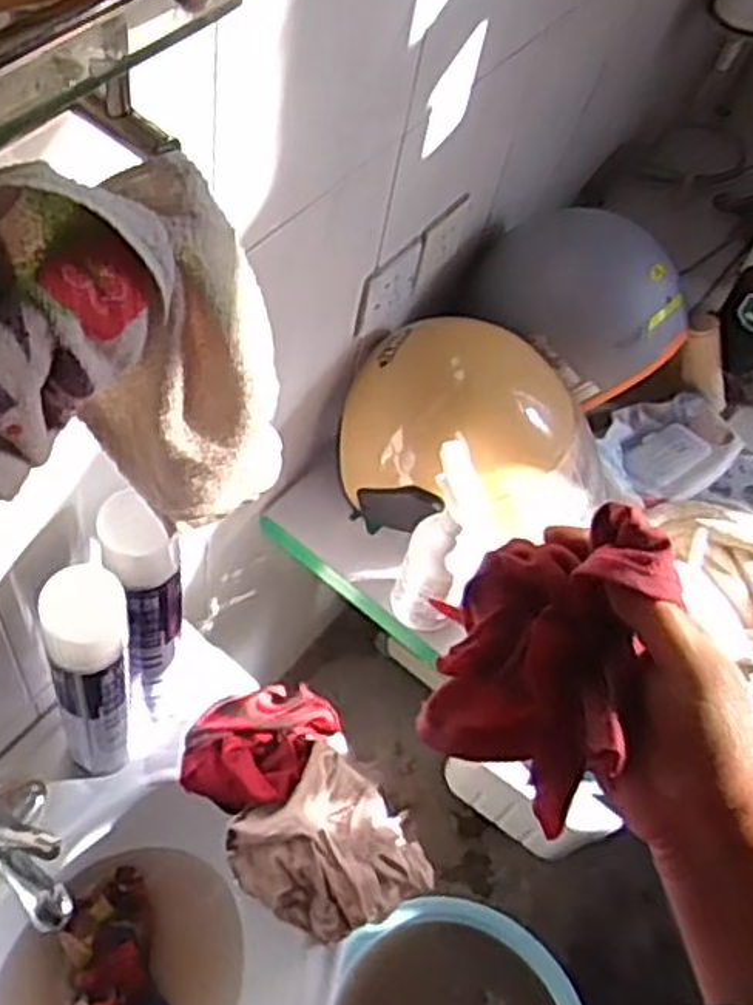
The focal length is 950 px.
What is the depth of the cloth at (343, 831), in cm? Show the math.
Edge pixels: (311, 751), (433, 890)
Actual size ≈ 17.4 cm
Apparent size = sqrt((433 - 311)^2 + (890 - 751)^2) = 185 px
Depth = focal length * actual size / apparent size = 950 * 17.4 / 185 = 89.4 cm
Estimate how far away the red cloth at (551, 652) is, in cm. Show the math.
Edge pixels: (636, 508), (447, 756)
Actual size ≈ 13.4 cm
Apparent size = sqrt((636 - 447)^2 + (756 - 508)^2) = 312 px
Depth = focal length * actual size / apparent size = 950 * 13.4 / 312 = 40.8 cm
